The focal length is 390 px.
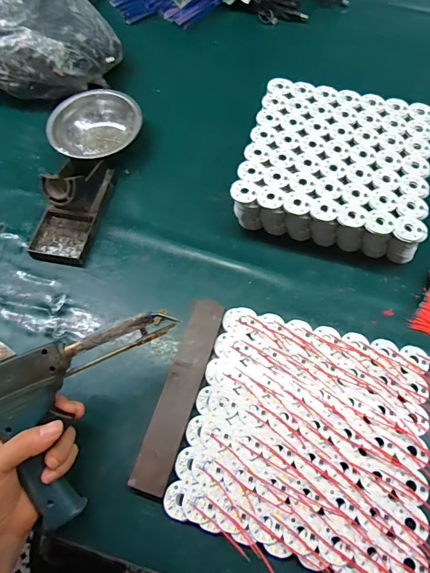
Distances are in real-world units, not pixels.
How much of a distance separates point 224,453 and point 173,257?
9.24 inches

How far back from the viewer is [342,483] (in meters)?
0.361

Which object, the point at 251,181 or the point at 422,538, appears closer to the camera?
the point at 422,538

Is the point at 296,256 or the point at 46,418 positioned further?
the point at 296,256

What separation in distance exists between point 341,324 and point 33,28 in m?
0.571

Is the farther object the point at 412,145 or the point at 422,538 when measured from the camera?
the point at 412,145

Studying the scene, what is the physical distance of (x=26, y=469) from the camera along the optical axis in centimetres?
32.7

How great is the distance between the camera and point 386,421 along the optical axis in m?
0.386

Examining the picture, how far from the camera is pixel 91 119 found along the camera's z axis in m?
0.582

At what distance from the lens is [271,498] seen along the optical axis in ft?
1.168

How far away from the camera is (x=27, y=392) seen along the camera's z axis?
1.095 feet

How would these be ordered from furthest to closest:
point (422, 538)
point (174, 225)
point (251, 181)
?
point (174, 225), point (251, 181), point (422, 538)

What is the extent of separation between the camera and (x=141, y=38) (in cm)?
66.5

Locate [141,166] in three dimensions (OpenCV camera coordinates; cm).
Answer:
(-10.5, -17.3, 56.3)

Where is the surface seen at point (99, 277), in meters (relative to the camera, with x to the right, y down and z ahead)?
(-0.141, -0.011, 0.479)

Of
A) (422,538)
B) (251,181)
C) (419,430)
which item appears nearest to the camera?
(422,538)

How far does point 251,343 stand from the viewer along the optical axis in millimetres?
425

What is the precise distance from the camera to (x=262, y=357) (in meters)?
0.418

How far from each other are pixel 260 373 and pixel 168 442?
115mm

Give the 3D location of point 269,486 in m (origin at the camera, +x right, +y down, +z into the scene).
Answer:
(0.051, 0.185, 0.361)

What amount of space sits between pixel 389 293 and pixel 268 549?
0.298m

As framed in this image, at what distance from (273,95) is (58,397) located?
0.444 metres

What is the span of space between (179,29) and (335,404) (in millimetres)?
661
